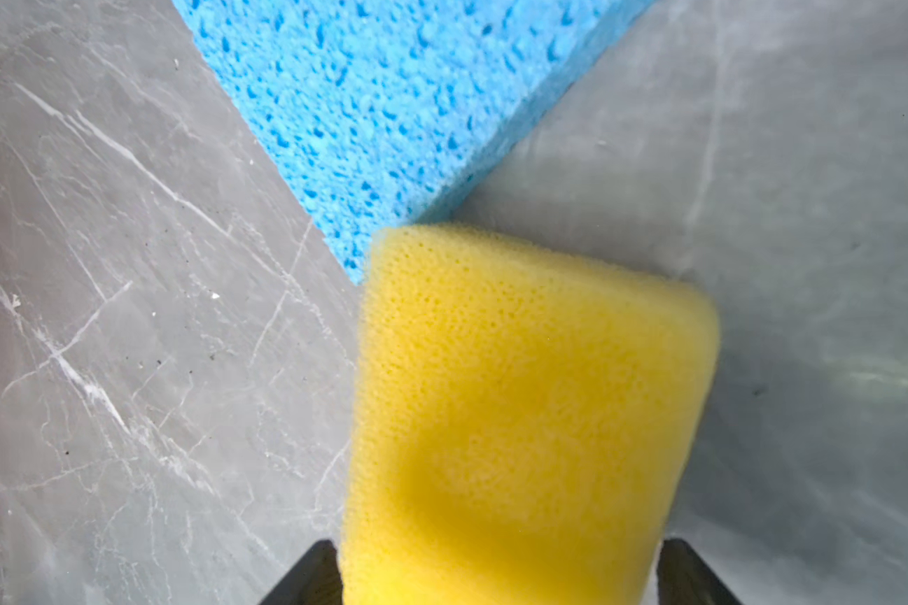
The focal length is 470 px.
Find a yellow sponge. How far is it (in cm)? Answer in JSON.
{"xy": [539, 359], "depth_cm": 8.8}
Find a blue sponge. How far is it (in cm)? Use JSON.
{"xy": [399, 21], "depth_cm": 9.9}
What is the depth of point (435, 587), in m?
0.104
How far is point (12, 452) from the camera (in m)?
0.245
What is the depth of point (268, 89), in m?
0.116
